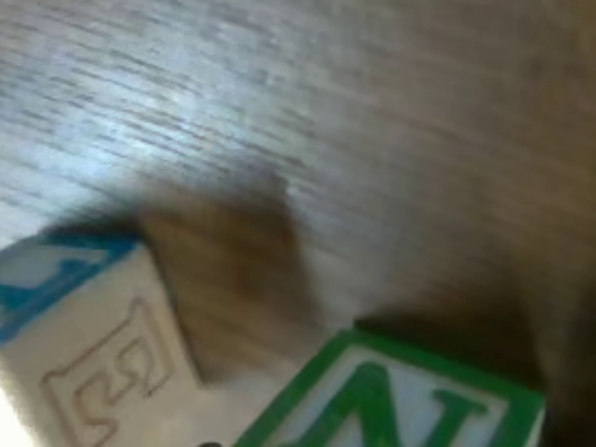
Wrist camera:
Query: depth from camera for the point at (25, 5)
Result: Roughly 107 mm from the viewpoint.
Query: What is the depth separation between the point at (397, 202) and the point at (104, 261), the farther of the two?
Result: By about 28 mm.
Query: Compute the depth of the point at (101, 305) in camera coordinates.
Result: Roughly 110 mm.
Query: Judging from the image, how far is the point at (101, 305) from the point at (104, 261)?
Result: My estimate is 8 mm.
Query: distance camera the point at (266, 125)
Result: I'd say 93 mm.
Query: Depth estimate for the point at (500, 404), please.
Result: Estimated at 87 mm.
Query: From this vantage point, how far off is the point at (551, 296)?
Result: 80 mm or so.
